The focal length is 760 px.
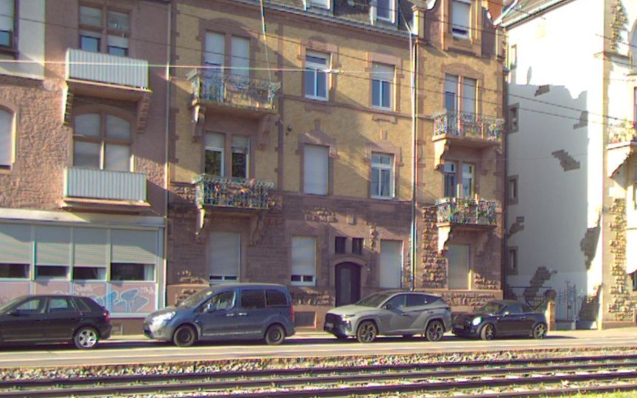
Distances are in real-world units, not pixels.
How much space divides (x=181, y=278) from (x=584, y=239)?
2000 centimetres

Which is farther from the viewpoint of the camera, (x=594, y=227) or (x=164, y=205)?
(x=594, y=227)

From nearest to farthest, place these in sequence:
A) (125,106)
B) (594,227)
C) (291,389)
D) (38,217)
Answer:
(291,389), (38,217), (125,106), (594,227)

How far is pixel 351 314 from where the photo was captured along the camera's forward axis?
2399cm

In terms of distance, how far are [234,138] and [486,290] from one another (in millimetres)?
12456

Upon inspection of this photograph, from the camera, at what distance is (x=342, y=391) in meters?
11.4

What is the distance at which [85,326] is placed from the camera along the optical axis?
20.3m

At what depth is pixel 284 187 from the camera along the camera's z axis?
2854 cm

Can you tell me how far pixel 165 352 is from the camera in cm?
1669

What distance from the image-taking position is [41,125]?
24.9 metres

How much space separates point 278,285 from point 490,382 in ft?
36.5

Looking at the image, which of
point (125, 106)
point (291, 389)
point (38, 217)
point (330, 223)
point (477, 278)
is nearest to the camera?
point (291, 389)

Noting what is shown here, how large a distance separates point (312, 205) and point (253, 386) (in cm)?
1745

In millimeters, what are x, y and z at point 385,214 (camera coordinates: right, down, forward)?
(2728, 598, 30456)

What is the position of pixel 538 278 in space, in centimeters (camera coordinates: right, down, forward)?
(1139, 394, 3851)

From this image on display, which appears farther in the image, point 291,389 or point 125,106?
point 125,106

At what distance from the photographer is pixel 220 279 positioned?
27241mm

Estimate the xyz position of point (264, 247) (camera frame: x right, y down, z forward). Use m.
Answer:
(-1.98, 1.72, 27.88)

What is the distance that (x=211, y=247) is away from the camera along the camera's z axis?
89.4 feet

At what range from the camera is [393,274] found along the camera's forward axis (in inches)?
1201

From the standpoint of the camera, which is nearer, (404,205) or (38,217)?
(38,217)

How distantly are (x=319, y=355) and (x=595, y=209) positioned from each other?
23854mm

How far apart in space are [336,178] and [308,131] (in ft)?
6.63
